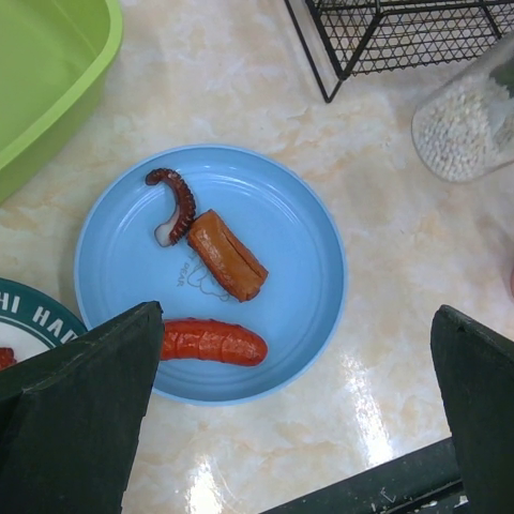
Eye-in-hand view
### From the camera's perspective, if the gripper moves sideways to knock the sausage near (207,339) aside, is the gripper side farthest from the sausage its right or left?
Right

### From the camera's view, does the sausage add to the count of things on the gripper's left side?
Yes

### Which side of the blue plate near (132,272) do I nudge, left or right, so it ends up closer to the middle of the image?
Left

